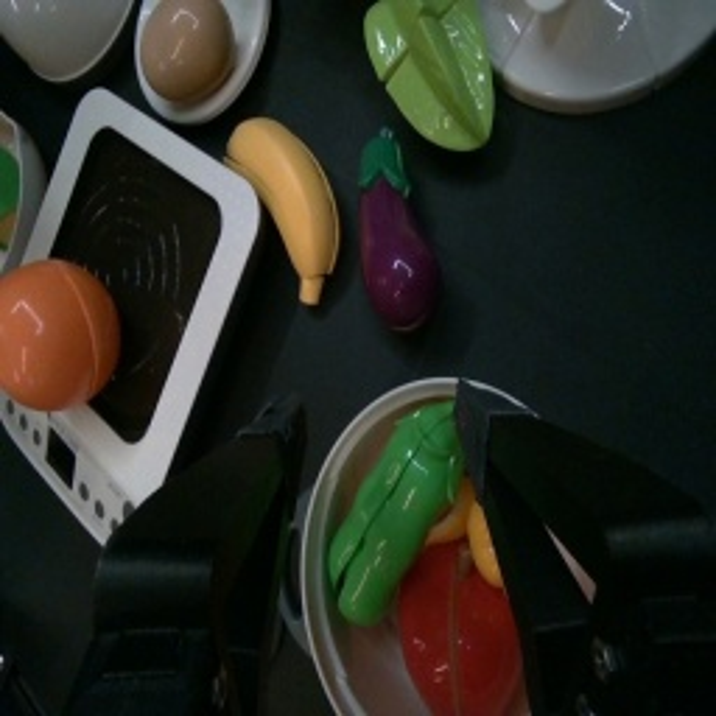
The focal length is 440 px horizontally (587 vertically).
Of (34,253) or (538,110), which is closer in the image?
(538,110)

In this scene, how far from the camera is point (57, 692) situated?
0.955 feet

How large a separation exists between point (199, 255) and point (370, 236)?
3.86 inches

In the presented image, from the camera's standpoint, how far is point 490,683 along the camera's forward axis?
0.185m

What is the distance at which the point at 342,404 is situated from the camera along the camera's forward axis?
0.243 m

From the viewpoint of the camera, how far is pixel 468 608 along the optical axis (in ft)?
0.627

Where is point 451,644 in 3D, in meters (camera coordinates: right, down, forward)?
(0.041, 0.093, 0.190)

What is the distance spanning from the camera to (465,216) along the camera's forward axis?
23.0 centimetres

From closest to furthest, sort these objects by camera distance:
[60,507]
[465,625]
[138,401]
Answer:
[465,625], [138,401], [60,507]

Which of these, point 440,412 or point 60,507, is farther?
point 60,507

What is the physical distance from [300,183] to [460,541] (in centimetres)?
15.8

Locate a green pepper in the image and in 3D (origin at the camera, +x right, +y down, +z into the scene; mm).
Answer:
(434, 62), at (37, -107, 210)

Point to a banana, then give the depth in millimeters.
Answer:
[281,197], 239 millimeters

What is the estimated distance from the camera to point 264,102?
0.276 m

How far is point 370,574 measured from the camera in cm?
19.5

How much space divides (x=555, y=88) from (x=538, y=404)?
0.115 metres

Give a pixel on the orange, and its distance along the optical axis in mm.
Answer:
(51, 331), 213 mm

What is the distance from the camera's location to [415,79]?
0.714 ft

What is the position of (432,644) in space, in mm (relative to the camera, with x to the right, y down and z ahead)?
(33, 95, 193)

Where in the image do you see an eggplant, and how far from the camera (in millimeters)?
[392,258], 205 millimeters

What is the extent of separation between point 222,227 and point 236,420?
85mm
